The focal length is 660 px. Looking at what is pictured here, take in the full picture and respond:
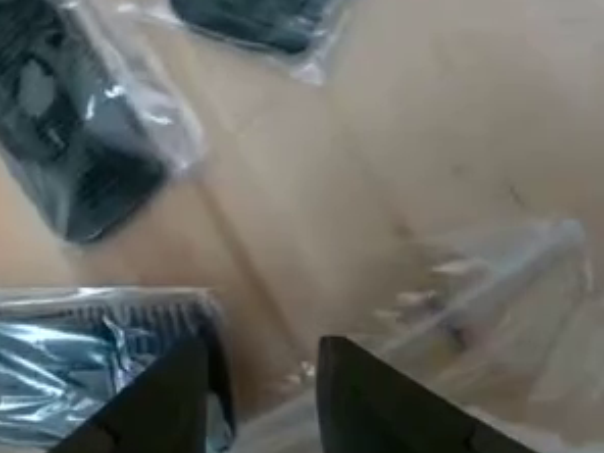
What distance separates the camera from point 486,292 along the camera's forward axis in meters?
0.10

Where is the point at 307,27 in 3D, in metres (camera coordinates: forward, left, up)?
(0.105, 0.000, 0.031)

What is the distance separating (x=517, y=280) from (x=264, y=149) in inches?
1.72

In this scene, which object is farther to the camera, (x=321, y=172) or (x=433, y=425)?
(x=321, y=172)

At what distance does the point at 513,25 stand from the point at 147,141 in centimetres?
6.1

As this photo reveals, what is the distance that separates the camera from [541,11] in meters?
0.10

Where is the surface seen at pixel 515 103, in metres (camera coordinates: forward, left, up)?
(0.099, -0.029, 0.017)

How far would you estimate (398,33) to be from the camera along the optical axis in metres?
0.10

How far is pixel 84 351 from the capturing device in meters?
0.12

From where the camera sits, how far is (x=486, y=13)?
99 millimetres

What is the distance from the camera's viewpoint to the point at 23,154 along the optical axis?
12.6cm

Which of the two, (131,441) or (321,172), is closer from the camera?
(131,441)

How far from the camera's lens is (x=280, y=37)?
0.350 feet

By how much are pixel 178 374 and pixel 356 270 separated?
36 mm

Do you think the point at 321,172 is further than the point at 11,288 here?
No

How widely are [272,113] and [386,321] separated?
0.126 feet

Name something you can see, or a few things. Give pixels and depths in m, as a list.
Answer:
- wrapped comb (17, 339): 0.127 m

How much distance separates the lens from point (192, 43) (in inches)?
4.42
